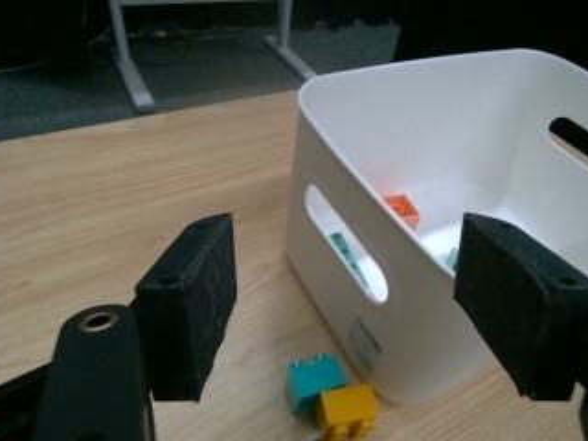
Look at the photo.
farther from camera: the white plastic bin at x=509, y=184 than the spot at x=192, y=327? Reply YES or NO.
YES
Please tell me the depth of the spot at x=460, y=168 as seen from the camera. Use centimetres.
40.1 cm
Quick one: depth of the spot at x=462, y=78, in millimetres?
315 mm
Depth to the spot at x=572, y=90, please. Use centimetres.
32.0 cm
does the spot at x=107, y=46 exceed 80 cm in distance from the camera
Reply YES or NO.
YES
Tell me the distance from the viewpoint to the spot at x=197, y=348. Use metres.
0.075 m
